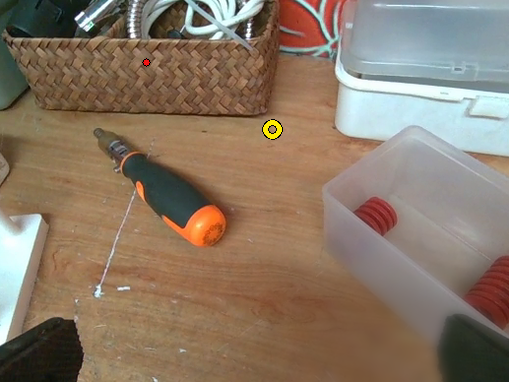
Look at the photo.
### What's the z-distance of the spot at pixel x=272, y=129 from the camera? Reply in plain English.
The depth at the spot at pixel x=272, y=129 is 407 mm.

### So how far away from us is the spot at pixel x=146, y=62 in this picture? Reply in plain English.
In this image, the depth of the spot at pixel x=146, y=62 is roughly 369 mm.

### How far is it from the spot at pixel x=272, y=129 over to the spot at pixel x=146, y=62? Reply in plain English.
The 3D distance between the spot at pixel x=272, y=129 and the spot at pixel x=146, y=62 comes to 141 mm.

